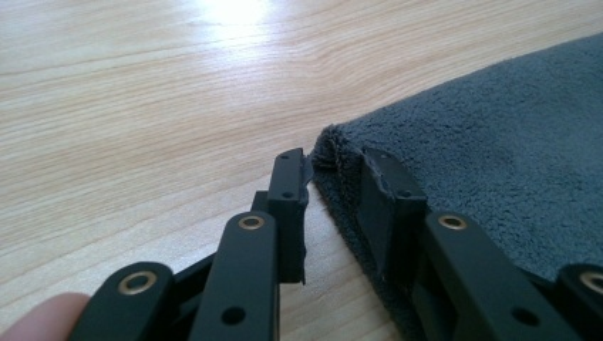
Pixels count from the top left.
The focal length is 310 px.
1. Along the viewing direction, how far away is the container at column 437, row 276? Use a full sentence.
I can't spot any container.
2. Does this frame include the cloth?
yes
